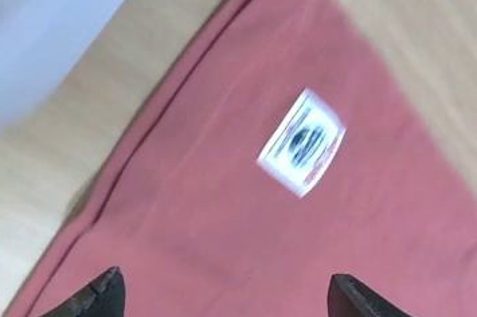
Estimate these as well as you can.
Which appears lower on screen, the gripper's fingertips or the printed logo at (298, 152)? The gripper's fingertips.
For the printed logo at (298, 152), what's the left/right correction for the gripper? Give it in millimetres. Right: 34 millimetres.
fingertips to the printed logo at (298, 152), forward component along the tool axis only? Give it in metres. ~0.116 metres.
